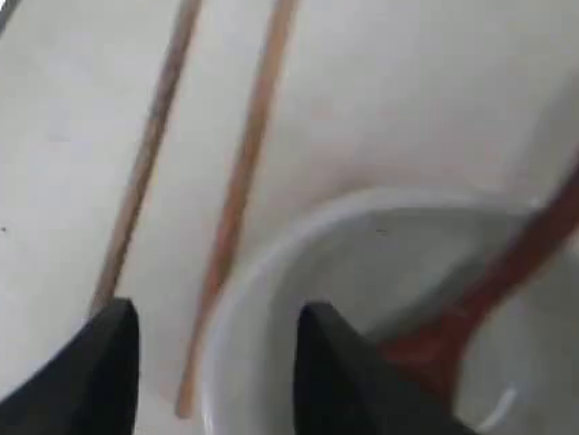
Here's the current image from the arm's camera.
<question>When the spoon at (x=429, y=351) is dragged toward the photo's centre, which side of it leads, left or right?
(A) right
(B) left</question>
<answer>B</answer>
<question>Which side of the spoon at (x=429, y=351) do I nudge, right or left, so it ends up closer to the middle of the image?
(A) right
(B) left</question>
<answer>A</answer>
